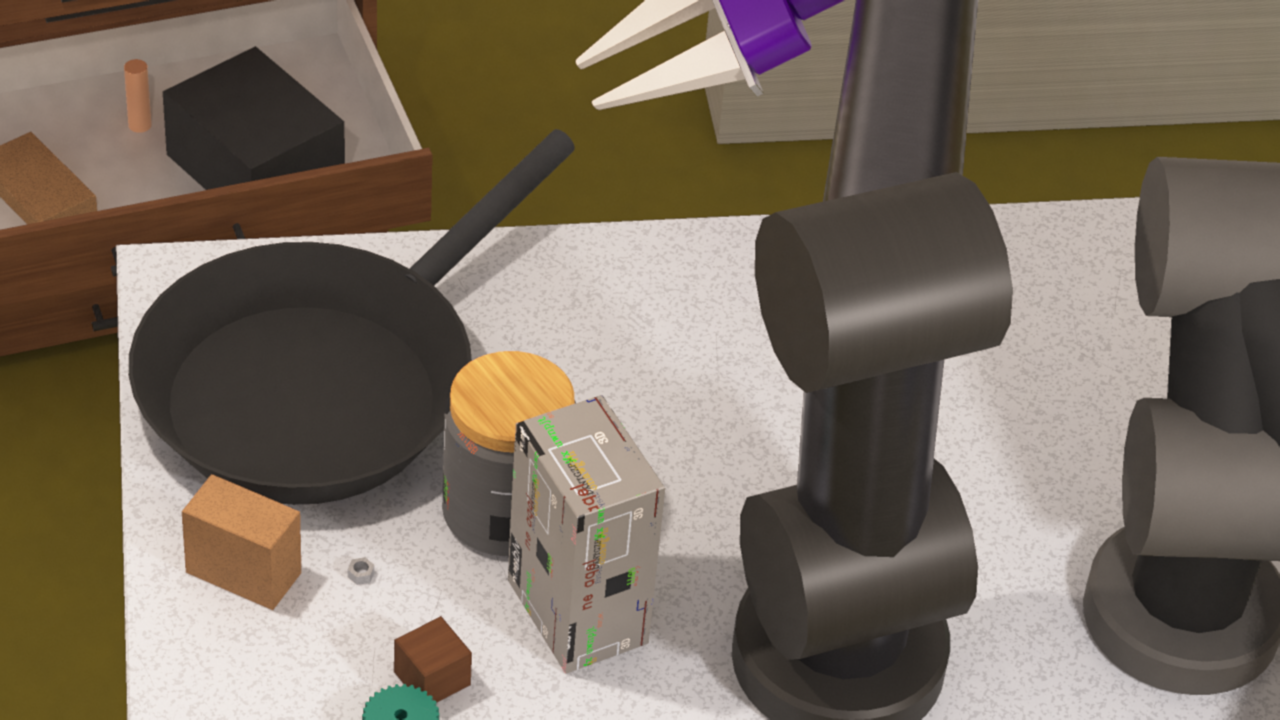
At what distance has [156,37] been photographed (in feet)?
10.697

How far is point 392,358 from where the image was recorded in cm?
214.9

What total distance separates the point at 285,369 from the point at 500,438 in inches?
9.97

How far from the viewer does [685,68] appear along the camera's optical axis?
7.195ft

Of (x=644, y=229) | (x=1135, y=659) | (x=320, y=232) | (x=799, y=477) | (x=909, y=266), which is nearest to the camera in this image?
(x=909, y=266)

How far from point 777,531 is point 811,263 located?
0.227 metres

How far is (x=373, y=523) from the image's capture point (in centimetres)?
204.4

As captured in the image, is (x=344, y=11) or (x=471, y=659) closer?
(x=471, y=659)

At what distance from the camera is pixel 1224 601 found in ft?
6.426

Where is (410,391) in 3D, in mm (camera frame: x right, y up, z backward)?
(-164, -23, -2127)

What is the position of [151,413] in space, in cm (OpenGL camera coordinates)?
(-33.8, -3.7, -205.5)

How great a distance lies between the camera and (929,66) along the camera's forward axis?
6.254 ft

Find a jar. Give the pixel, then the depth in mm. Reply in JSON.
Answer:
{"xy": [491, 440], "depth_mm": 1948}

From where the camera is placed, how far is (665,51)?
12.293 ft

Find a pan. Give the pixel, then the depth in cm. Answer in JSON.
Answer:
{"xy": [314, 356], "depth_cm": 214.5}

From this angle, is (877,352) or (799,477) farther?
(799,477)

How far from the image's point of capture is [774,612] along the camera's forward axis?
6.240 feet

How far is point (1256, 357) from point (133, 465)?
0.769m

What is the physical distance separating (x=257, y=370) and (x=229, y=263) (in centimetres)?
8.4
